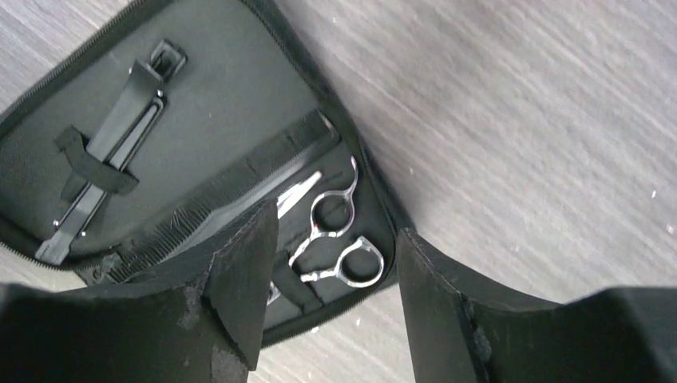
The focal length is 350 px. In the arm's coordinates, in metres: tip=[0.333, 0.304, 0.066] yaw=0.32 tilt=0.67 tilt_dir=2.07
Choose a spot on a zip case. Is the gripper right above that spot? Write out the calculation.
Zip case: pixel (184, 124)
Going straight down, the gripper lands at: (347, 202)
Offset right in the picture ≈ -0.096 m
Offset up in the picture ≈ 0.043 m
Picture right, in the arm's axes = (cos(yaw), sin(yaw)) = (cos(0.32), sin(0.32)) = (0.949, 0.315)
Picture up, in the arm's axes = (-sin(yaw), cos(yaw)) = (-0.315, 0.949)
Move = offset right * picture right + offset up * picture up = -0.096 * (0.949, 0.315) + 0.043 * (-0.315, 0.949) = (-0.105, 0.011) m
New position = tip + move = (0.333, 0.304) + (-0.105, 0.011) = (0.228, 0.315) m
Length of the move = sqrt((-0.105)^2 + 0.011^2) = 0.106 m
Lined up (within 0.02 m)? 0.106 >= 0.02, so no
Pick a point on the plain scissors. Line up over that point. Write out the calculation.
Plain scissors: pixel (360, 245)
Going straight down, the gripper lands at: (347, 202)
Offset right in the picture ≈ 0.007 m
Offset up in the picture ≈ -0.026 m
Picture right, in the arm's axes = (cos(yaw), sin(yaw)) = (cos(0.32), sin(0.32)) = (0.949, 0.315)
Picture up, in the arm's axes = (-sin(yaw), cos(yaw)) = (-0.315, 0.949)
Move = offset right * picture right + offset up * picture up = 0.007 * (0.949, 0.315) + (-0.026) * (-0.315, 0.949) = (0.015, -0.022) m
New position = tip + move = (0.333, 0.304) + (0.015, -0.022) = (0.348, 0.282) m
Length of the move = sqrt(0.015^2 + (-0.022)^2) = 0.027 m
Lined up before the move (within 0.02 m)? 0.027 >= 0.02, so no
